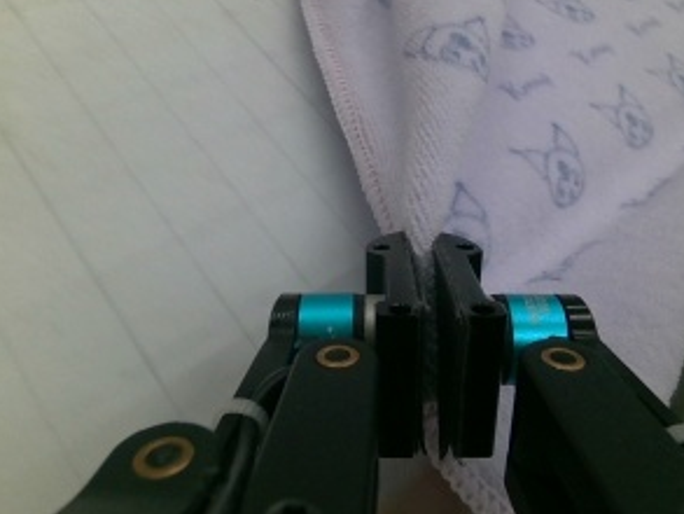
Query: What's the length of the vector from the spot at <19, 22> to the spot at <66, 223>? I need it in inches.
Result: Estimated: 2.9 inches.
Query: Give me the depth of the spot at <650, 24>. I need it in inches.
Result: Approximately 9.6 inches.
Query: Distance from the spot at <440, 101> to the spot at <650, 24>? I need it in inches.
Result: About 7.3 inches apart.
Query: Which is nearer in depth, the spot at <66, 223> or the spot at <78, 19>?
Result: That's the spot at <66, 223>.
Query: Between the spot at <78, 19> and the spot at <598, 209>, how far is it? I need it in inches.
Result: Just about 7.0 inches.
